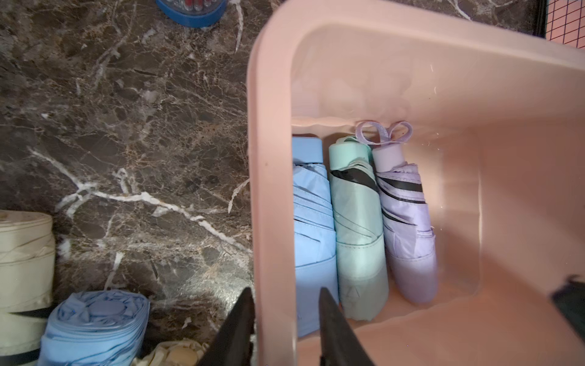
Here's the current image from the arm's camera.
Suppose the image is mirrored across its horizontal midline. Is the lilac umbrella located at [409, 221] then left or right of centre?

right

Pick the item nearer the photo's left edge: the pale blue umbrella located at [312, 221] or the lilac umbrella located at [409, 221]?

the pale blue umbrella

